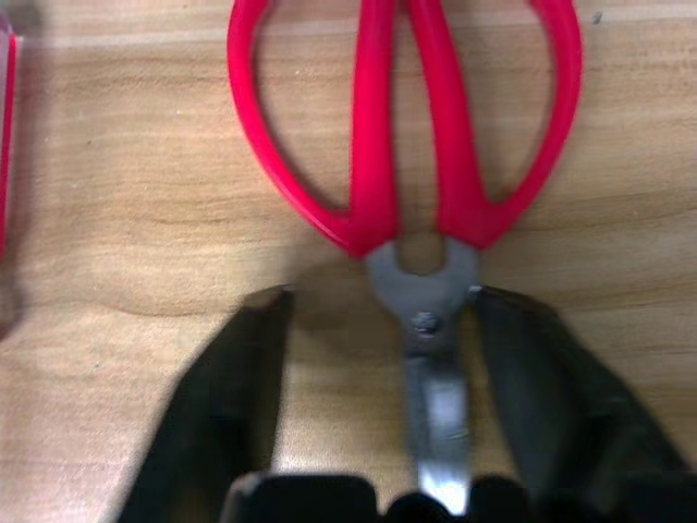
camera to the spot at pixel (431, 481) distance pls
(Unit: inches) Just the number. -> 3.8
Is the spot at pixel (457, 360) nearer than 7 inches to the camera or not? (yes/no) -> yes
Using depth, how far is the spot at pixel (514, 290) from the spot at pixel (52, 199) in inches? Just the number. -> 4.8
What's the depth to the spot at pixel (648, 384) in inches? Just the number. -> 4.1
